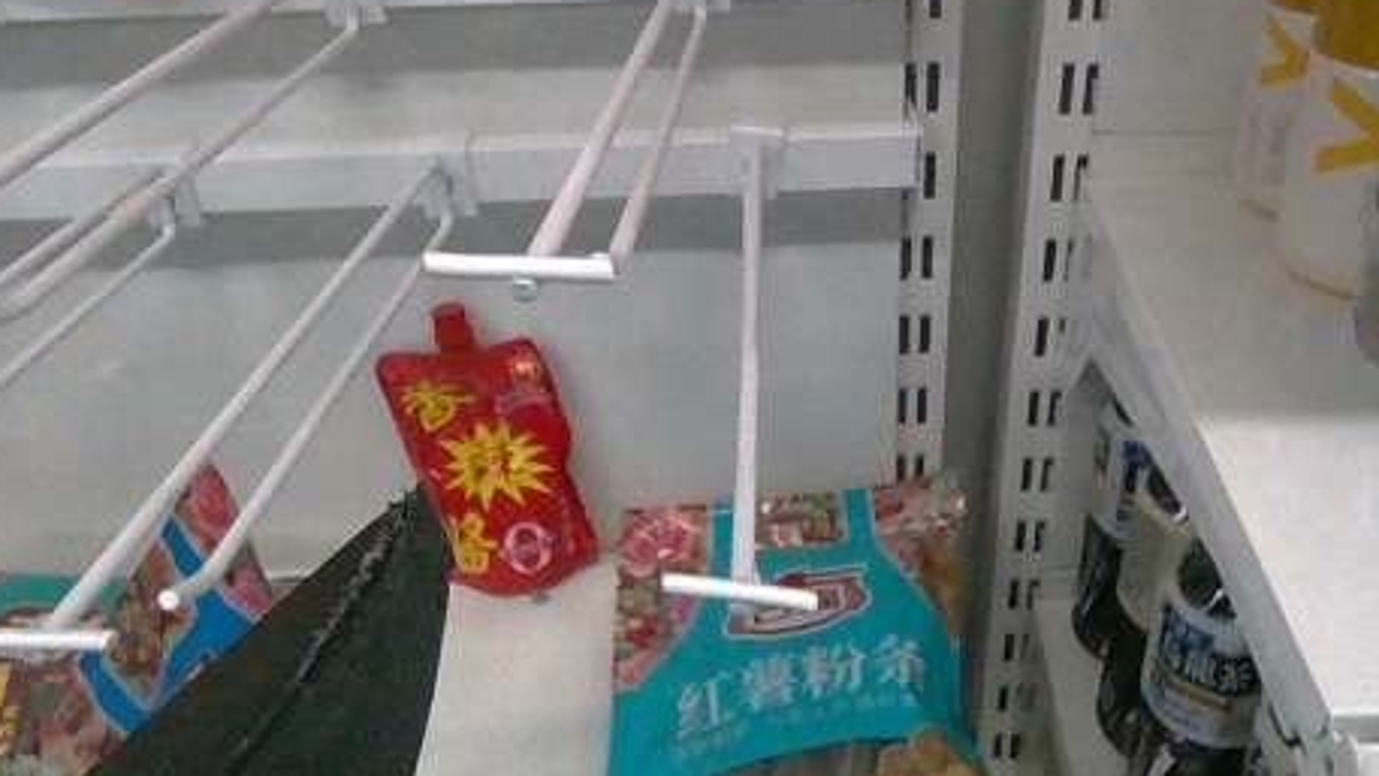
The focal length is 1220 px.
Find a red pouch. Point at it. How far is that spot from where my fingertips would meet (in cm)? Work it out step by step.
Where the fingertips would meet: at (935, 547), depth ≈ 10.0 cm
Red pouch: at (478, 412), depth ≈ 66.5 cm
Forward = object depth − fingertip depth = 66.5 − 10.0 = 56.5 cm
Right of the fingertips ≈ -20.0 cm
Down from the fingertips ≈ 5.4 cm
Total distance = √(forward² + right² + down²) = √(56.5² + (-20.0)² + 5.4²) = 60.2 cm
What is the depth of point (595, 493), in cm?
71.3
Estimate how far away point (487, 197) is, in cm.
58.2
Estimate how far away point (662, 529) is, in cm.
70.9
